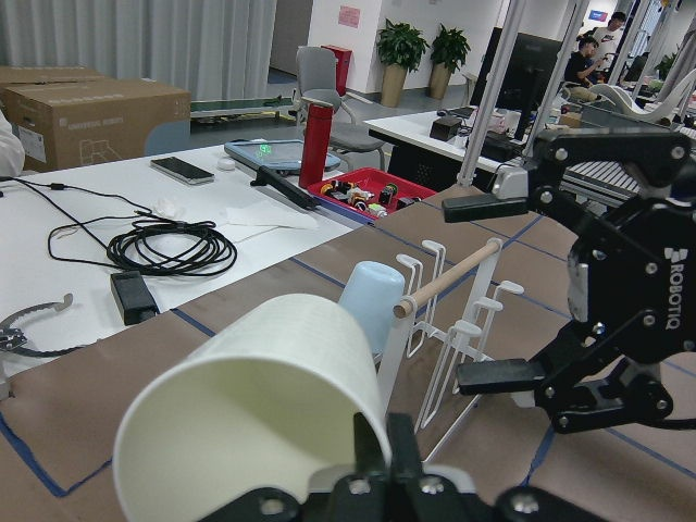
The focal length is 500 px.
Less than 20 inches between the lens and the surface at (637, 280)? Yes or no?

Yes.

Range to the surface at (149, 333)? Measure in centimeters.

63.1

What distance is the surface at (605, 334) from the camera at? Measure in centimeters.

23.7

